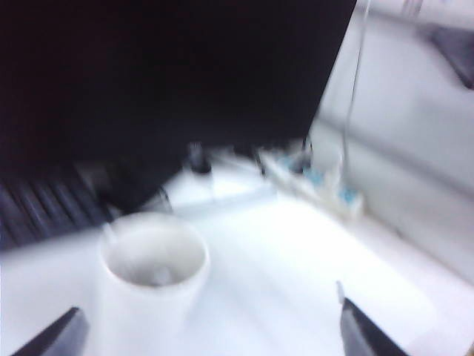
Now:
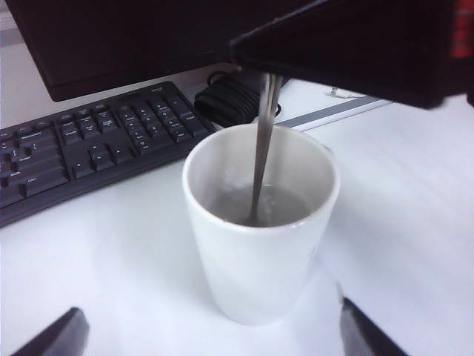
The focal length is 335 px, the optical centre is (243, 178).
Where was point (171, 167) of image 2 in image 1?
[65, 242]
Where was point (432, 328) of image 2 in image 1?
out of view
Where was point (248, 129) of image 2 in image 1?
[148, 219]
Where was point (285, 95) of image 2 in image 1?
[172, 187]
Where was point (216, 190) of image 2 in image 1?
[118, 262]
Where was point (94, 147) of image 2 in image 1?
out of view
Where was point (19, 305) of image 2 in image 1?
out of view
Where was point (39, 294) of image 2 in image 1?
out of view
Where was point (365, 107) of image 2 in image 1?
[232, 203]
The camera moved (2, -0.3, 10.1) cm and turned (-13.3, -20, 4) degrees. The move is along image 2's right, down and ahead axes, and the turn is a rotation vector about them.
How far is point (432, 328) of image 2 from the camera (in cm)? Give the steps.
Match in image 1: out of view, so can't triangulate
Depth ≈ 23.6 cm
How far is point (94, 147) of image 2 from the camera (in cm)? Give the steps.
Match in image 1: out of view, so can't triangulate
Depth ≈ 34.3 cm
